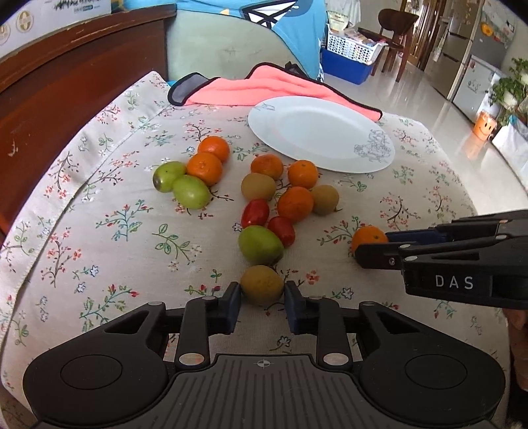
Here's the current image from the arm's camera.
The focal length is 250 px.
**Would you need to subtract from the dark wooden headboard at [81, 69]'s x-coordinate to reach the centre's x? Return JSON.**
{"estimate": "no"}

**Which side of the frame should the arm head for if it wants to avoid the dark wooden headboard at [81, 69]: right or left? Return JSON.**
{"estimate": "right"}

